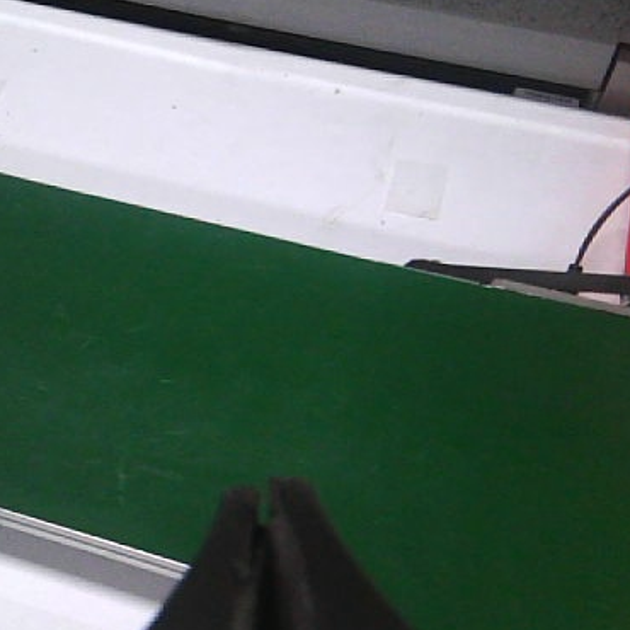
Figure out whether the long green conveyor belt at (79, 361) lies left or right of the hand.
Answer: left
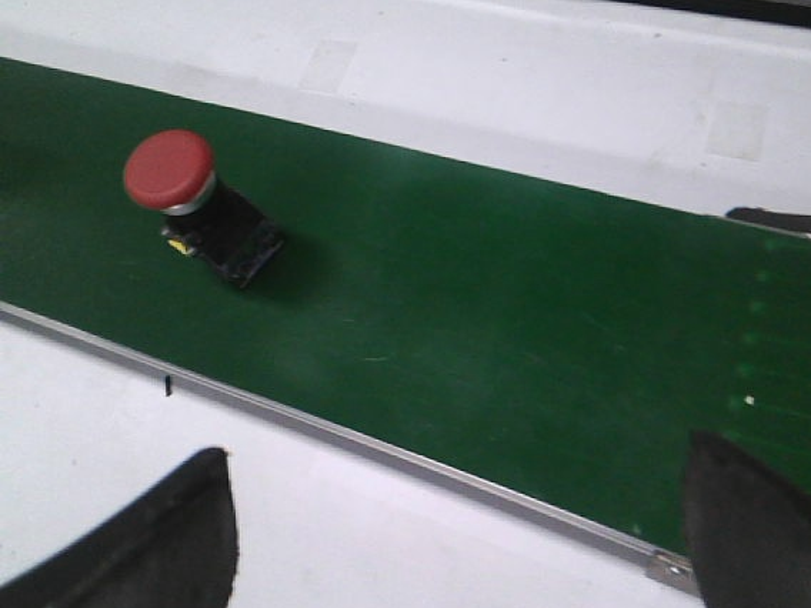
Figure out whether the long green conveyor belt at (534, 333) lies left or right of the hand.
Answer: right
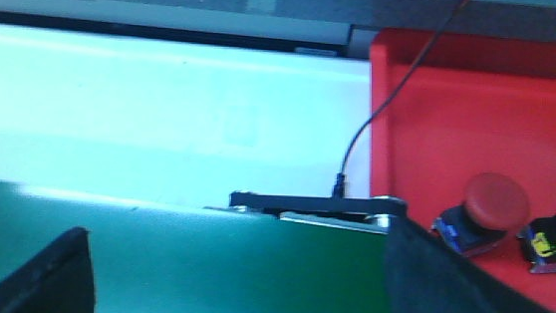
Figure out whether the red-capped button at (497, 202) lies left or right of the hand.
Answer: right
